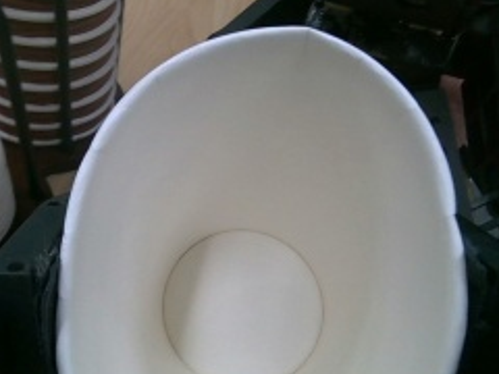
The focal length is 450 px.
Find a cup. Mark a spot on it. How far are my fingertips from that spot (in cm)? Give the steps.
Where the fingertips would meet: pixel (231, 222), depth ≈ 11.2 cm
Cup: pixel (250, 152), depth ≈ 9.9 cm
Forward = object depth - fingertip depth = 9.9 - 11.2 = -1.3 cm
Right of the fingertips ≈ 0.3 cm
Down from the fingertips ≈ -1.5 cm
Total distance = √(forward² + right² + down²) = √((-1.3)² + 0.3² + (-1.5)²) = 2.0 cm
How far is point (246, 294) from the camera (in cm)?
12.4
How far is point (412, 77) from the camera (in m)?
0.145
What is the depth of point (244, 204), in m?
0.118
